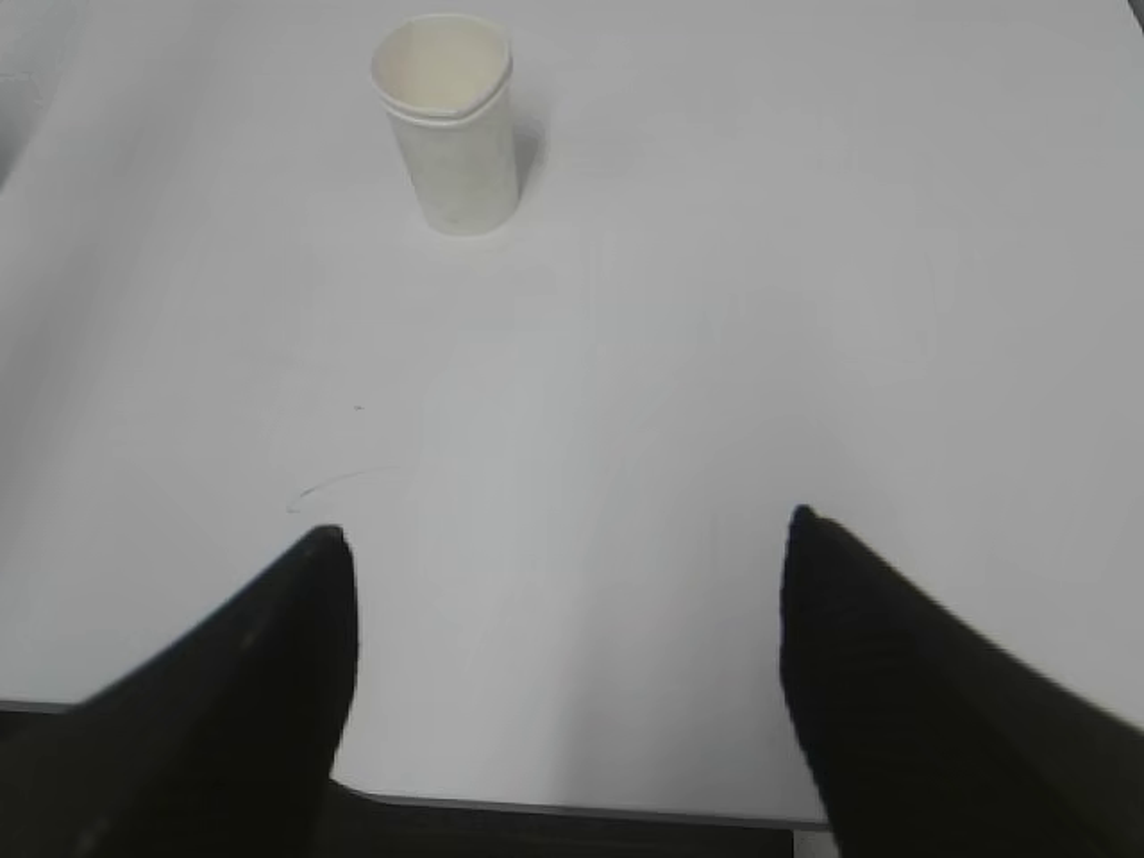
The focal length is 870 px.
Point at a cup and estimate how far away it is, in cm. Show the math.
Location: (449, 122)
Endpoints: (392, 129), (511, 121)
Apparent size = sqrt((511 - 392)**2 + (129 - 121)**2) = 119 px
True size ~ 5.7 cm
Distance from the camera = focal length * true size / apparent size = 870 * 5.7 / 119 = 41.7 cm
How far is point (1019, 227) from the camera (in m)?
0.45
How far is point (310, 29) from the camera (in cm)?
58.3
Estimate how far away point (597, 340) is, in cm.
42.3
